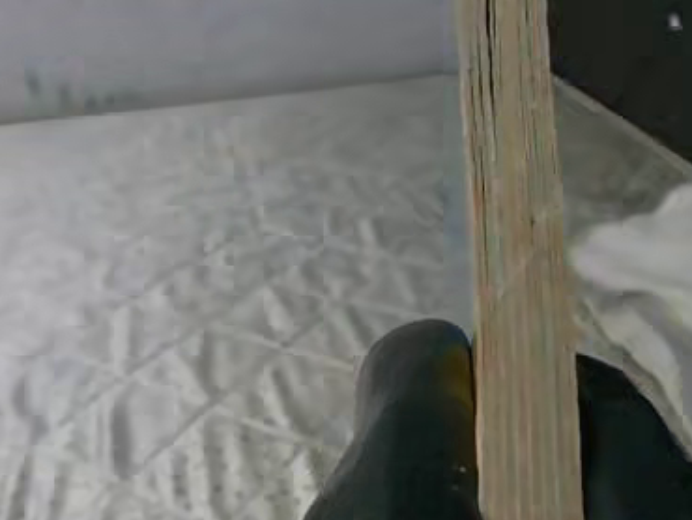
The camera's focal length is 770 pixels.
### If you measured from the camera, would point (294, 380) or point (103, 262) be closer?
point (294, 380)

### whether point (120, 472) is farther from the viewer than the point @ (528, 346)
yes

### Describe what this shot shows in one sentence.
A tan, layered strip that looks like the page edges of a book stands upright between two dark gripper fingers, over a wrinkled white quilted surface.

### distance camera point (124, 165)
Round it.
111cm

### What depth would a depth sensor at the camera report for point (326, 500)? Round it.
7cm

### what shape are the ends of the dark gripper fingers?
Rounded

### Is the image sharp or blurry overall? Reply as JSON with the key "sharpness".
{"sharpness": "blurry"}

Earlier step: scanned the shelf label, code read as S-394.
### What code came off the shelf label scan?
S-394

